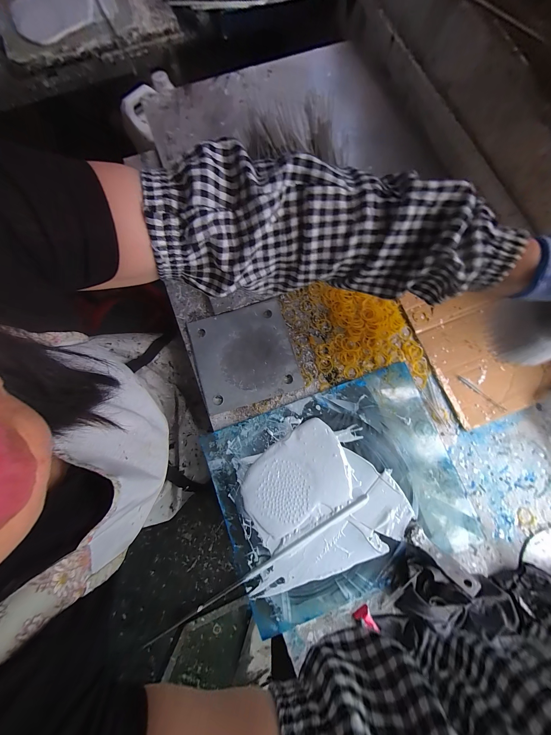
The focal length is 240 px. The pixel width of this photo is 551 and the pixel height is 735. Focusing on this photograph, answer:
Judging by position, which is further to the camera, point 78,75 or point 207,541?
point 207,541

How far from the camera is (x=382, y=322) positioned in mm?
494

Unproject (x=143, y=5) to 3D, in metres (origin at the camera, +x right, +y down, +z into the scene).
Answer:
(-0.381, -1.048, 0.699)

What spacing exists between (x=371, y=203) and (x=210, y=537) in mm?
1326

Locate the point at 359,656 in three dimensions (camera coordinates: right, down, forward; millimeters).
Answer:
(57, 198, 165)

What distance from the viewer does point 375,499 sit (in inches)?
17.01

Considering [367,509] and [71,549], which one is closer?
[71,549]

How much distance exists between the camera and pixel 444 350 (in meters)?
0.485

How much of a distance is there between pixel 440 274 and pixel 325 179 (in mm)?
128

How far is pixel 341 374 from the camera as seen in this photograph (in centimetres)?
48.2

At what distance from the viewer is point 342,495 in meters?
0.434

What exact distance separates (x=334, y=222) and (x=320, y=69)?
810 mm

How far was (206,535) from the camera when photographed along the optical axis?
1.094m

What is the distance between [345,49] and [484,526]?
1.180m

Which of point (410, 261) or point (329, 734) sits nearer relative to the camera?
point (329, 734)

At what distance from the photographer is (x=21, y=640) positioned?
0.133 meters

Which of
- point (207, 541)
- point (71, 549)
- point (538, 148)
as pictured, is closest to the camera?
point (71, 549)

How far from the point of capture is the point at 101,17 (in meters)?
0.676

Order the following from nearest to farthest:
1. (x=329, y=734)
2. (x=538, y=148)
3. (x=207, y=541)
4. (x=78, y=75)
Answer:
(x=329, y=734)
(x=538, y=148)
(x=78, y=75)
(x=207, y=541)

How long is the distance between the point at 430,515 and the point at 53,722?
0.515 metres

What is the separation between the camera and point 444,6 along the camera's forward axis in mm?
475

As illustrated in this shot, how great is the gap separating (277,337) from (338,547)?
39.7 cm

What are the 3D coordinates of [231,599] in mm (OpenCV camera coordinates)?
(-186, 976, 1014)
